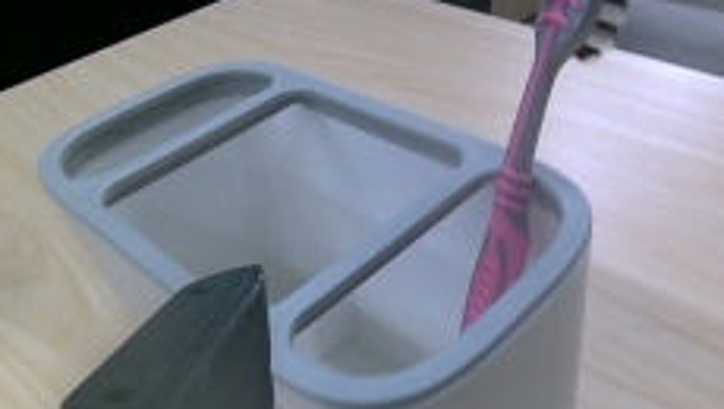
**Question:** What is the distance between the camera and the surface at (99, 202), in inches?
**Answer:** Approximately 7 inches

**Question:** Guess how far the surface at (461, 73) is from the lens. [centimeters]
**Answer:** Approximately 45 centimeters

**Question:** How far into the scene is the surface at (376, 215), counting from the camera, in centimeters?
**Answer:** Approximately 23 centimeters

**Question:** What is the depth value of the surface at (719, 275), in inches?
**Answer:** Approximately 10 inches

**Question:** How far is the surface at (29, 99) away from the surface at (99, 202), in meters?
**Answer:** Approximately 0.39 meters

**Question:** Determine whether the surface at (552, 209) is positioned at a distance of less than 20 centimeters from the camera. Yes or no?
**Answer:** Yes

